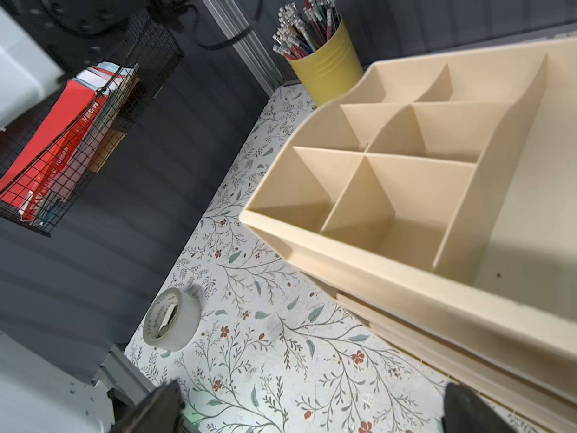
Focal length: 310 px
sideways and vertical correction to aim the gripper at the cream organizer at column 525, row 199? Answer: Right by 11.1 cm; up by 2.5 cm.
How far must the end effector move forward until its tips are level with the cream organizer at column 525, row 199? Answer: 9.3 cm.
